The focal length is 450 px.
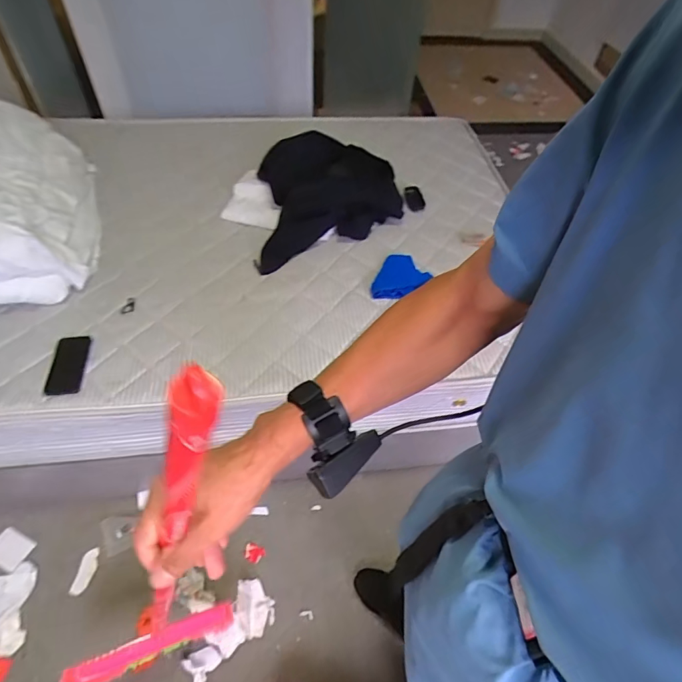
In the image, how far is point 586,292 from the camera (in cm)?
25.3

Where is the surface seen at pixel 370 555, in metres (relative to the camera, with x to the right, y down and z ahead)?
(0.079, 0.584, 1.229)

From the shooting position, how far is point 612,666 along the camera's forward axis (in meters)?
0.221

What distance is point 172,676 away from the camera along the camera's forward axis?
3.399 feet

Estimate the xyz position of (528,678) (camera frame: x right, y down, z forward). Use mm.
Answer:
(120, 216, 288)

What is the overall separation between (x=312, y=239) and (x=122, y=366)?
24.26 inches

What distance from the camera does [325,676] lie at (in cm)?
106.2

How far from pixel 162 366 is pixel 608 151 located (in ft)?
3.346

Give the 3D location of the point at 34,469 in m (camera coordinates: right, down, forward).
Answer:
(-0.749, 0.315, 1.102)

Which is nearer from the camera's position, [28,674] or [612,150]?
[612,150]

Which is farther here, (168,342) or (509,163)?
(509,163)

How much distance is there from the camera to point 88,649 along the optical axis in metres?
1.081

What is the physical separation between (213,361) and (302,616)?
67.4cm

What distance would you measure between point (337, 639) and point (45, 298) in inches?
45.00

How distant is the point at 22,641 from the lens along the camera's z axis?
106.2cm

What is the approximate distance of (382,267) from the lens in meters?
1.279

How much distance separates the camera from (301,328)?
116.1 centimetres

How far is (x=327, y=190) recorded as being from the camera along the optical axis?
4.177 ft

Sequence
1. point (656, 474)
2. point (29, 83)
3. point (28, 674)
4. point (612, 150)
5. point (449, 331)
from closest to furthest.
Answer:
point (656, 474) → point (612, 150) → point (449, 331) → point (28, 674) → point (29, 83)

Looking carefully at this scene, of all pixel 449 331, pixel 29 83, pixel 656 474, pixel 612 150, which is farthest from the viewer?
pixel 29 83

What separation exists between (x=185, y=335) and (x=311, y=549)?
67.1 centimetres

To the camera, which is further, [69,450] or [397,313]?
[69,450]

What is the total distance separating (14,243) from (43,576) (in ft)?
2.757
